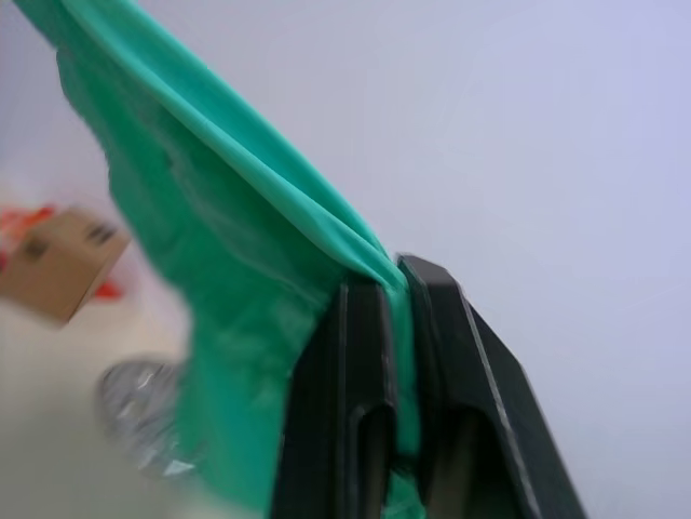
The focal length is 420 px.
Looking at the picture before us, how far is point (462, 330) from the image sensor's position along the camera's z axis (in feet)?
0.22

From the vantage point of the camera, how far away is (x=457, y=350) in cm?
6.5

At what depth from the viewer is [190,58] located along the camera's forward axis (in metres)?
0.09

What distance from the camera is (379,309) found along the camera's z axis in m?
0.07

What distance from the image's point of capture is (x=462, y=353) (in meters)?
0.06

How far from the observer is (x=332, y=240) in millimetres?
78

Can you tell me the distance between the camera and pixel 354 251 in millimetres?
79

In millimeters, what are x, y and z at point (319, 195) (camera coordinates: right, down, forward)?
(-5, -13, 86)

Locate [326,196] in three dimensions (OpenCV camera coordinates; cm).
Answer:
(-0.4, -1.2, 8.7)

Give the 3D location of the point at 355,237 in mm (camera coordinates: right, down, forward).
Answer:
(2, -4, 79)

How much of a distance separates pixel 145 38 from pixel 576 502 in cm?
11.1

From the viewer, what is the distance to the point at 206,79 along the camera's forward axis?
88 millimetres

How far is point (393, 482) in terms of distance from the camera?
0.07 meters
